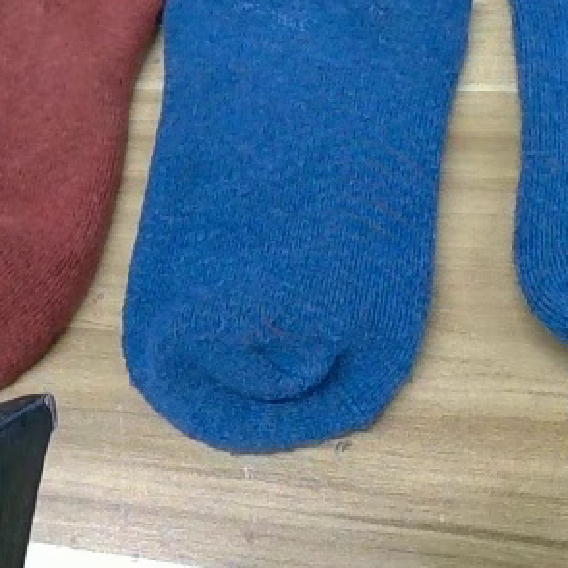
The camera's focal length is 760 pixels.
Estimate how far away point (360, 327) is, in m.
0.191
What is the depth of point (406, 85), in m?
0.216
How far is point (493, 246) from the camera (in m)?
0.195
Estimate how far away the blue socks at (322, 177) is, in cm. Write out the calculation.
True size ≈ 8.5 cm
Edge pixels: (153, 153), (438, 194)
Size in pixels = √((438 − 153)² + (194 − 153)²) = 288 px
Depth = focal length × true size ÷ size in pixels = 760 × 8.5 ÷ 288 = 22.4 cm
